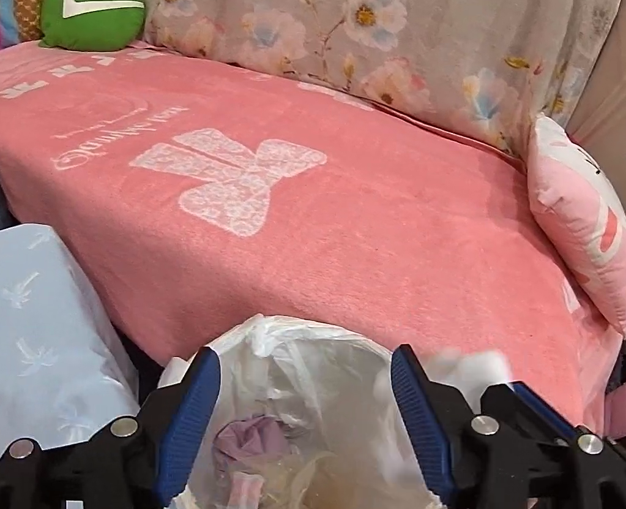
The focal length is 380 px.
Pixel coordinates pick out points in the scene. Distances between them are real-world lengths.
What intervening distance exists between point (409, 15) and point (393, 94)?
0.211 m

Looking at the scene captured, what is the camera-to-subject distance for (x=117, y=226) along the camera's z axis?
1.329ft

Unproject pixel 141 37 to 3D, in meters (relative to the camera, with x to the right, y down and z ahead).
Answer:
(-0.552, -0.704, 0.982)

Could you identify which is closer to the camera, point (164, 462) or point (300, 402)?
point (164, 462)

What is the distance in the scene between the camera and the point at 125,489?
2.36 inches

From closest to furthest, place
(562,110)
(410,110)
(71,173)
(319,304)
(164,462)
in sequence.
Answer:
1. (164,462)
2. (319,304)
3. (71,173)
4. (562,110)
5. (410,110)

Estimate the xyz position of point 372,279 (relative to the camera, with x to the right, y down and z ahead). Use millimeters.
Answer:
(66, 27, 412)

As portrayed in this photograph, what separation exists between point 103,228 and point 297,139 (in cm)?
35.6

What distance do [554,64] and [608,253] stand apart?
44.6 centimetres

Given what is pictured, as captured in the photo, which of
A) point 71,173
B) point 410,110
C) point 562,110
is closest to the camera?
point 71,173

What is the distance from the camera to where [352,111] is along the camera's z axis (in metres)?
0.807

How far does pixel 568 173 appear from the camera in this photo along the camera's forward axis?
0.527 m

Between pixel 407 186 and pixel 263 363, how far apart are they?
14.92 inches

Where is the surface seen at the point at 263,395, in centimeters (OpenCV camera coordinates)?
(-5.6, 16.2, 40.8)

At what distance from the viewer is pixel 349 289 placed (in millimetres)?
388

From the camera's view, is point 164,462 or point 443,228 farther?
point 443,228

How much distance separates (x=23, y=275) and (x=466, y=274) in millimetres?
536

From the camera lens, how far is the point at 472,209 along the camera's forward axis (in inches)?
23.46

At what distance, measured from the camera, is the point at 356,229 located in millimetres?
474

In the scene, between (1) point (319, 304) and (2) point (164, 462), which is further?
(1) point (319, 304)

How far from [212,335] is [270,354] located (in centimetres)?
9.6

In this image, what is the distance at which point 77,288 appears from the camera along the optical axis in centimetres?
35.0

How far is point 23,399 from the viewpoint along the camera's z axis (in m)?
0.232
